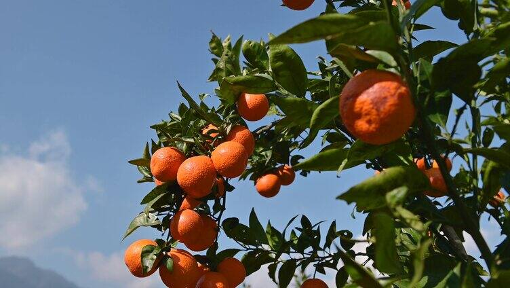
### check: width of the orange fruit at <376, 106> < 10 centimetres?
yes

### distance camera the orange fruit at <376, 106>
67.5 centimetres

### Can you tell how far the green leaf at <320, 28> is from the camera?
61.8 centimetres

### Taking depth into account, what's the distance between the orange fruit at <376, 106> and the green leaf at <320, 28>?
10.2 centimetres

